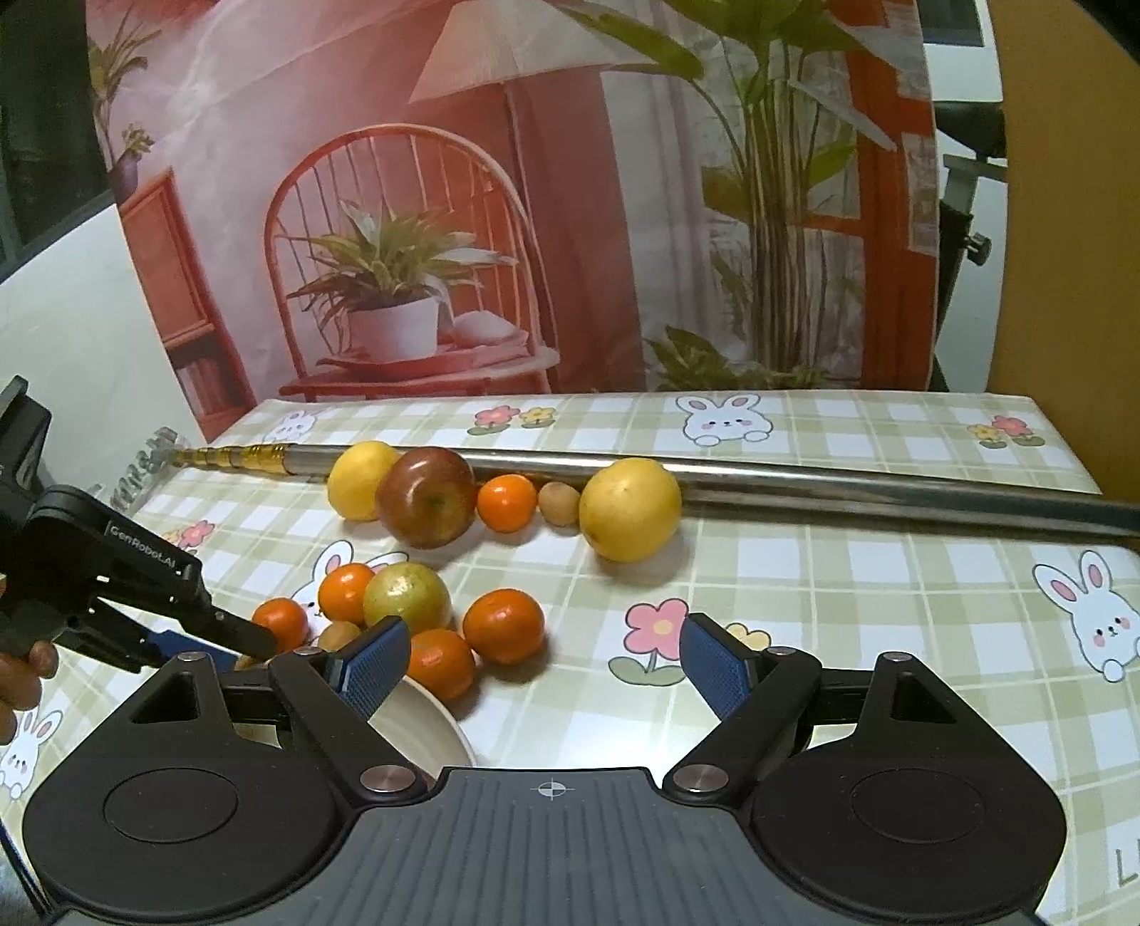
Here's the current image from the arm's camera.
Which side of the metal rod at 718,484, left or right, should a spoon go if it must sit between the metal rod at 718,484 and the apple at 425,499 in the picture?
left
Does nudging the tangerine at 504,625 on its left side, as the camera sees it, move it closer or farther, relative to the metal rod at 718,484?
closer
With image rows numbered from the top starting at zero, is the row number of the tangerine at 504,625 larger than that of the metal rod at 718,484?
yes
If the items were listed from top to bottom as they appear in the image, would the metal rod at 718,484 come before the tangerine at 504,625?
yes
